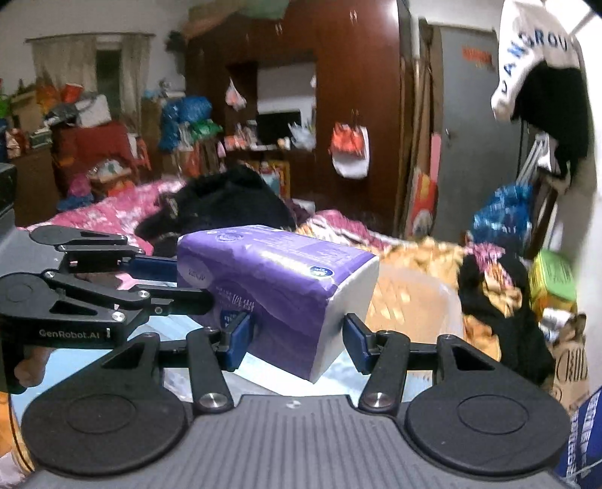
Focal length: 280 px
Of the surface at (x=217, y=207) and the surface at (x=446, y=32), the camera is closer to the surface at (x=217, y=207).
The segment joining the surface at (x=411, y=229) and the surface at (x=340, y=224) has a length of 1.31 meters.
Of the surface at (x=248, y=196) and the surface at (x=128, y=186), nearest the camera position is the surface at (x=248, y=196).
The picture puts the surface at (x=411, y=229) at a depth of 2.33 meters.
Relative to the camera, the surface at (x=200, y=36) sits at a depth of 2.53 meters.
